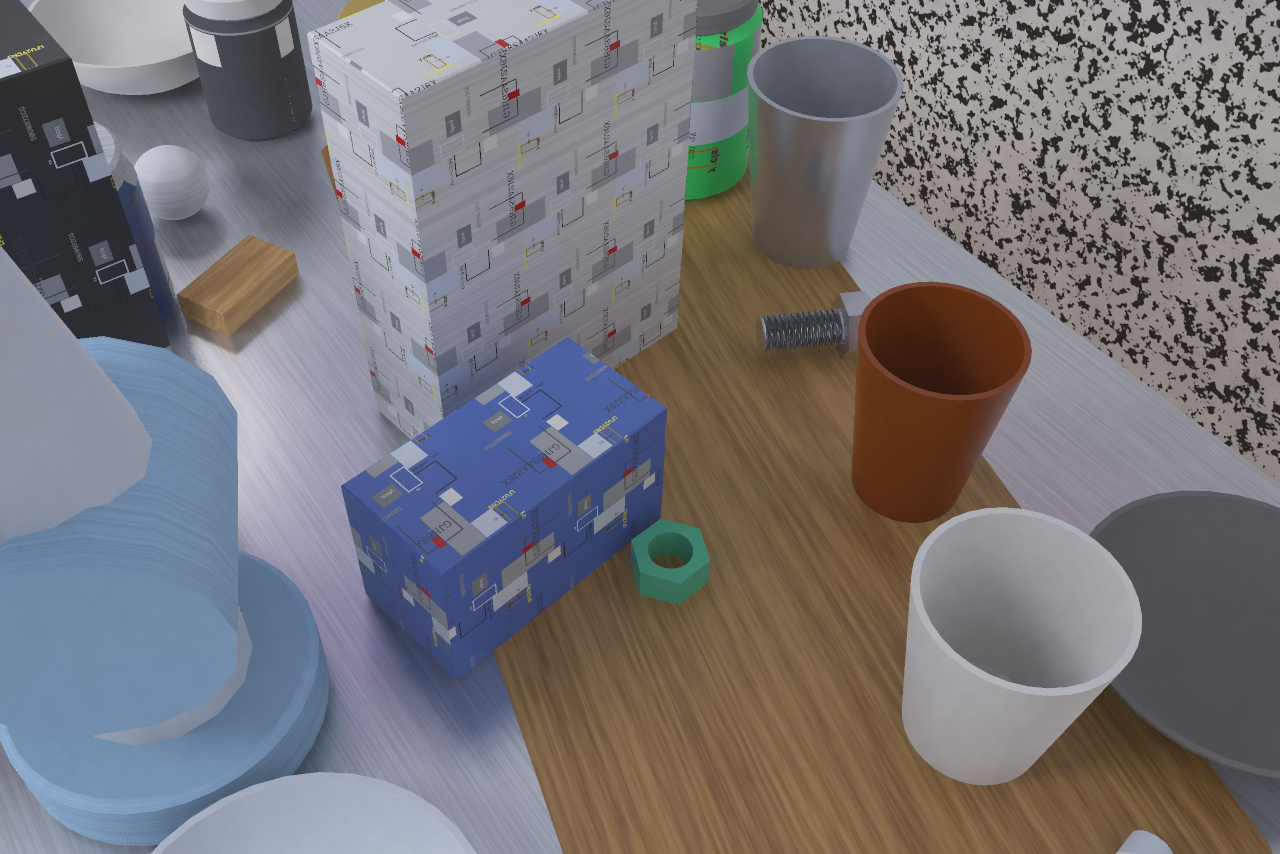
Is the cup at (812, 153)'s width bigger than 3 centimeters? True or false?
true
From where the camera stands, is the ball at (172, 182) or the box at (506, 184) closer?
the box
Whats the length of the cup at (812, 153)
Answer in cm.
approximately 12.6 centimeters
How far into the scene is the cup at (812, 153), counting from the camera? Answer in cm.
approximately 65.8 centimeters
